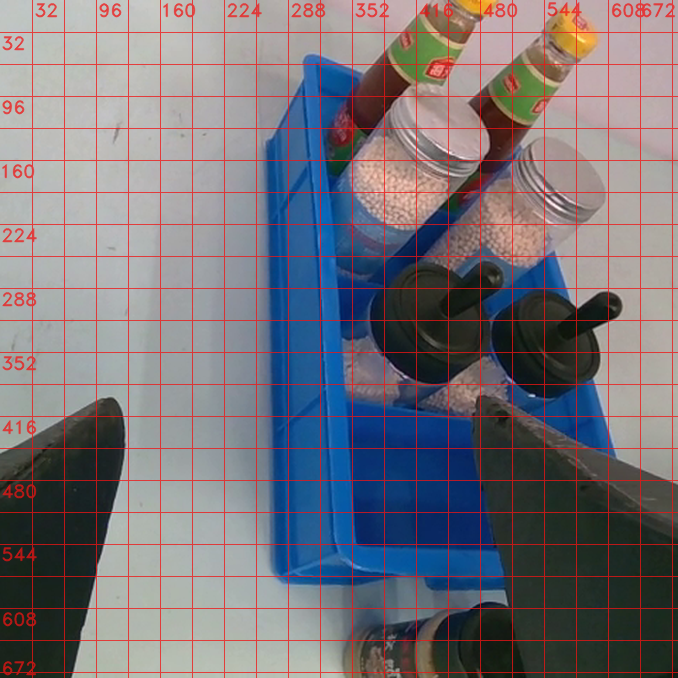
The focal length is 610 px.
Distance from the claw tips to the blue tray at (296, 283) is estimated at 23.5 cm.
